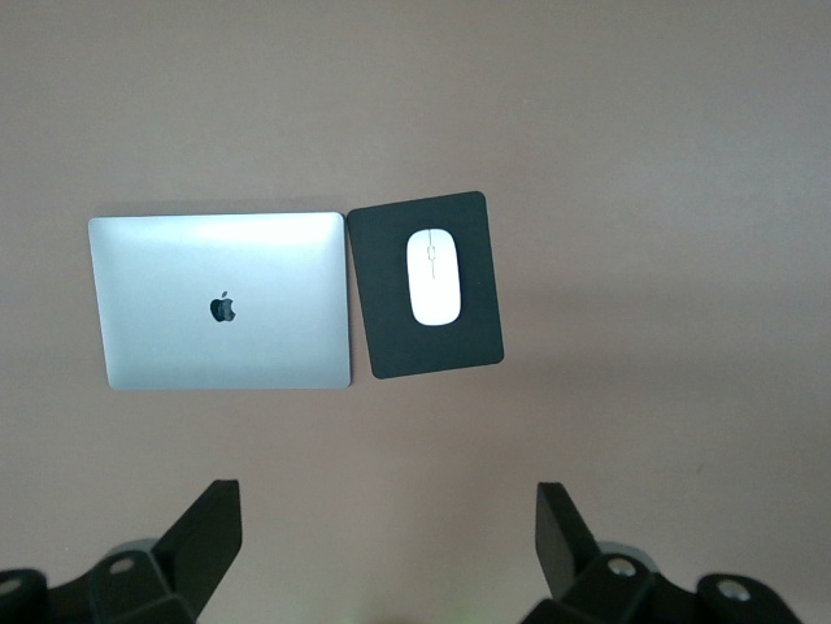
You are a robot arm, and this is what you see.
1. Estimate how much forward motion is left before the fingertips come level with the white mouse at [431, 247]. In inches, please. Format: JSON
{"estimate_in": 16.8}
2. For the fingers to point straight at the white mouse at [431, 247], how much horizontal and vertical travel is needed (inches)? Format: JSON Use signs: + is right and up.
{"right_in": 0.9, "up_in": 4.2}
